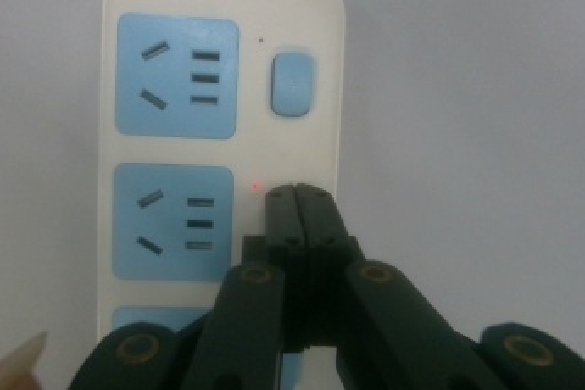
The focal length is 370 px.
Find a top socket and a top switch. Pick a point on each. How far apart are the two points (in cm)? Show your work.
Top socket: pixel (177, 77), depth ~ 10.5 cm
Top switch: pixel (294, 85), depth ~ 10.6 cm
Gap across the image ~ 3.3 cm
Depth gap = 10.6 - 10.5 = 0.1 cm
Total distance = sqrt(gap across the image**2 + depth gap**2) = sqrt(3.3**2 + 0.1**2) = 3.3 cm
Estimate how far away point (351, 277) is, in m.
0.071
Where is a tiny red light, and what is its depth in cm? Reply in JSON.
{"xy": [256, 187], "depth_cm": 10.8}
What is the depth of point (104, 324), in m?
0.108
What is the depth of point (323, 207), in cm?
8.5
